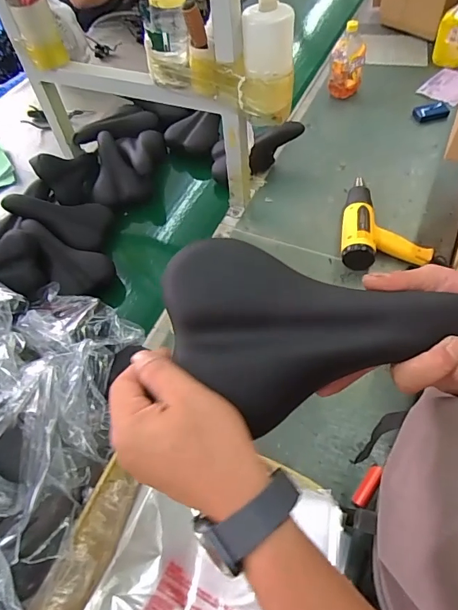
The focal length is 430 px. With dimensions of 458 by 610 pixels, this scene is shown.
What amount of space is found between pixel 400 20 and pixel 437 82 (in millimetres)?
333

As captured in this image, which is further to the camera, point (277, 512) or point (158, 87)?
point (158, 87)

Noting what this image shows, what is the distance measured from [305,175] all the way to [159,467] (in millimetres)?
1000

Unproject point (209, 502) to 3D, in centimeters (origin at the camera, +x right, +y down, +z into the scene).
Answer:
(-1.2, 12.3, 27.1)

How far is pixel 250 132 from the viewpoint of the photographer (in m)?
1.006

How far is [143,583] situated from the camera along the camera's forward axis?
59.6 cm

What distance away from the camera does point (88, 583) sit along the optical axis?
0.589 meters

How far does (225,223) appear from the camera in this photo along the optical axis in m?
1.073

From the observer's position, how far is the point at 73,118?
4.633 ft

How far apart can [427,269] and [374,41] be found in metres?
1.457

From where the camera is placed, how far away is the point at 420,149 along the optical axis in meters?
1.161

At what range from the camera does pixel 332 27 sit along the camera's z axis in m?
2.257

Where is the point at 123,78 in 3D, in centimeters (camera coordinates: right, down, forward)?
(-24.0, -51.7, 97.1)

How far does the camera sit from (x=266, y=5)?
75.6 centimetres

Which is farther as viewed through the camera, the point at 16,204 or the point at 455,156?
the point at 16,204

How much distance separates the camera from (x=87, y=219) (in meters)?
1.065

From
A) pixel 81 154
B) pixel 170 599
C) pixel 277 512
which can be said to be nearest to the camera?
pixel 277 512

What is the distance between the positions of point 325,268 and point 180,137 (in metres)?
0.616

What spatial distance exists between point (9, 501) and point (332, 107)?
132.2 centimetres

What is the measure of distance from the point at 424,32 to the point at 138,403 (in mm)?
1733

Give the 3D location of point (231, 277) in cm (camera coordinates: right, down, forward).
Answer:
(0.2, -2.2, 34.9)

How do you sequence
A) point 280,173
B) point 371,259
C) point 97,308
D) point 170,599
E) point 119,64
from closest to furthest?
point 170,599 → point 97,308 → point 371,259 → point 280,173 → point 119,64

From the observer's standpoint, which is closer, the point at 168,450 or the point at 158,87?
the point at 168,450
